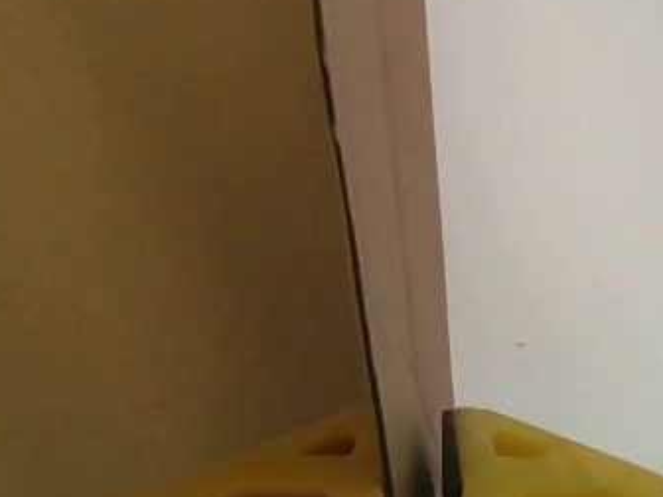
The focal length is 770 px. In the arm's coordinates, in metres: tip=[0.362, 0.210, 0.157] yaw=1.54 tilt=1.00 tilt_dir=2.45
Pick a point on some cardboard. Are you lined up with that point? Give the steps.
Cardboard: pixel (8, 308)
Going straight down, the gripper lands at: (43, 412)
Gap right in the image: about -0.016 m
Gap up in the image: about 0.025 m
Image right, in the arm's axes = (cos(yaw), sin(yaw)) = (cos(1.54), sin(1.54)) = (0.031, 1.000)
Image up, in the arm's axes = (-sin(yaw), cos(yaw)) = (-1.000, 0.031)
Move = gap right * image right + gap up * image up = -0.016 * (0.031, 1.000) + 0.025 * (-1.000, 0.031) = (-0.025, -0.015) m
Target = tip + move = (0.362, 0.210) + (-0.025, -0.015) = (0.337, 0.195) m
Distance to move = sqrt((-0.025)^2 + (-0.015)^2) = 0.029 m
Lined up (within 0.02 m)? 0.029 >= 0.02, so no
